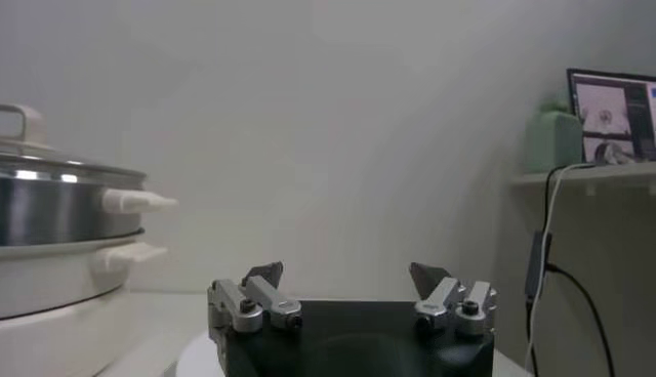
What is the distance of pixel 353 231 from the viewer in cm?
74.9

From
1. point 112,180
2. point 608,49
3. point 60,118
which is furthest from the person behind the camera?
point 608,49

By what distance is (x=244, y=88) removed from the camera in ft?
2.33

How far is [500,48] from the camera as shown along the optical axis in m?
0.83

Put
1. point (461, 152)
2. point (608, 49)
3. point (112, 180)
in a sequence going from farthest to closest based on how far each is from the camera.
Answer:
point (608, 49) → point (461, 152) → point (112, 180)

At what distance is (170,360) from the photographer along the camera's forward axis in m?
0.40

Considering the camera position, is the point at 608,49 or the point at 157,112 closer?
the point at 157,112

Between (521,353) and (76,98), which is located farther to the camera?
(521,353)

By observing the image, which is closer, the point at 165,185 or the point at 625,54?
the point at 165,185

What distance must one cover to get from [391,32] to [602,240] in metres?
0.77

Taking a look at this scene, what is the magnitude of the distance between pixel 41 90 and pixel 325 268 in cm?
66.4

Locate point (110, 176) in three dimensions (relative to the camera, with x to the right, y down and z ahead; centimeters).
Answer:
(-22.8, -1.4, 34.2)

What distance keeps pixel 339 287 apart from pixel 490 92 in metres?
0.59

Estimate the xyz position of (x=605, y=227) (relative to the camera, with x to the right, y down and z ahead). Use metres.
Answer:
(0.722, 0.100, 0.878)

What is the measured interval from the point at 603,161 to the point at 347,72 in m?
0.55

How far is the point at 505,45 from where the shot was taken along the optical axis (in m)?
0.83

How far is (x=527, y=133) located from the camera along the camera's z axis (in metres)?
0.83

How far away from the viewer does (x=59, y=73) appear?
0.65 metres

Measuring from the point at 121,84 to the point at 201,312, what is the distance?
475 mm

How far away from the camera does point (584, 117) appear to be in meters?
0.85

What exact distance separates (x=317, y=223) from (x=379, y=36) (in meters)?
0.45

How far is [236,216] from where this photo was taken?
2.304ft

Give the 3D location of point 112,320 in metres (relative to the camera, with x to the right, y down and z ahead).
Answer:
(-0.234, 0.139, 0.355)
